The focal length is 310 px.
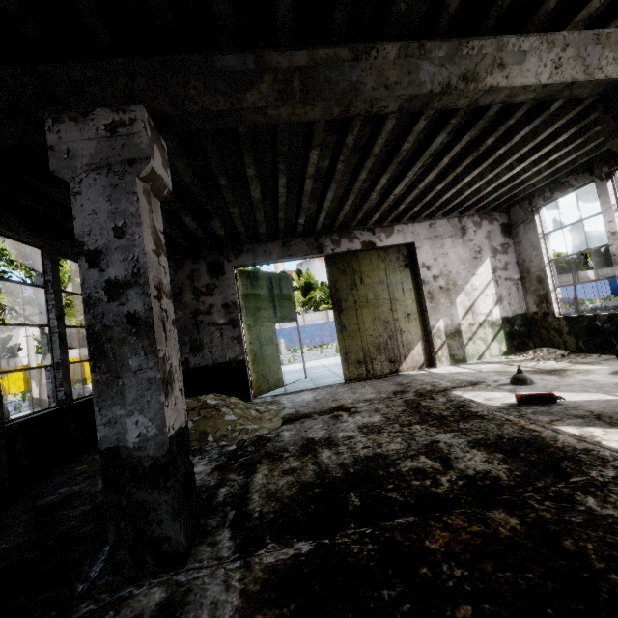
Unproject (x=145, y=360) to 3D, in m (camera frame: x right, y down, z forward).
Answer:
(-1.37, 0.43, 2.58)

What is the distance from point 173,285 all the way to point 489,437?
811cm

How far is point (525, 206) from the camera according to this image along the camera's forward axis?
9.13 m

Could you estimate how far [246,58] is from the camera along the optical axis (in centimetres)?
284

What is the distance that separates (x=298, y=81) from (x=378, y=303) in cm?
722

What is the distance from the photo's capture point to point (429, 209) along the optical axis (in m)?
8.55

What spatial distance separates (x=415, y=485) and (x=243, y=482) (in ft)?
6.69

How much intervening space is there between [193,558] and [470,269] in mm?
9801

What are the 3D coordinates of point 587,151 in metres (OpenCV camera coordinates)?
(6.04, -3.42, 6.70)

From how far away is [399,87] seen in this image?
10.3 ft

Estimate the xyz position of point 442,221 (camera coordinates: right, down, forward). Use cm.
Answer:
(418, -273, 965)

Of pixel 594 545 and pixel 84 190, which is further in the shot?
pixel 84 190

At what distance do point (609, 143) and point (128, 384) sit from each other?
5.92 meters

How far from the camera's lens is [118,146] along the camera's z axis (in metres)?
2.71

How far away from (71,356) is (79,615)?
3951cm

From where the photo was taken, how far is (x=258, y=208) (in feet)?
22.0

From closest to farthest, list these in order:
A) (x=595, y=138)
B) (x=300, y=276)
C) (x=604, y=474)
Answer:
1. (x=604, y=474)
2. (x=595, y=138)
3. (x=300, y=276)

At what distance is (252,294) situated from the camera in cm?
964

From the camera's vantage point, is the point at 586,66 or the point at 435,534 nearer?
the point at 435,534

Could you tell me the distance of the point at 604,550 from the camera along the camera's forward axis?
2027 mm

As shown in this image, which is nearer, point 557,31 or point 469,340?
point 557,31

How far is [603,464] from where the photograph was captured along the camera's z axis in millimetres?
2988

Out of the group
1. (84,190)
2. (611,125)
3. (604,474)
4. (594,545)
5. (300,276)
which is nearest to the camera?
(594,545)
